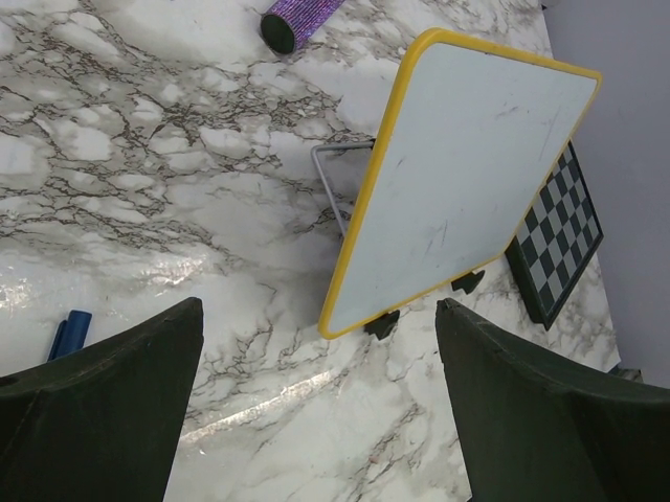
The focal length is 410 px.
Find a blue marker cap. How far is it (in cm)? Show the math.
Position in the image: (69, 333)
Opposite edges: (57, 332), (83, 342)
Apparent size = sqrt((83 - 57)^2 + (342 - 332)^2) = 28 px
True size: about 1.4 cm
Depth = focal length * true size / apparent size = 410 * 1.4 / 28 = 20.5 cm
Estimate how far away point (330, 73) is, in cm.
38.7
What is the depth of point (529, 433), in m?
0.08
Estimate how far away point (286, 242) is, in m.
0.33
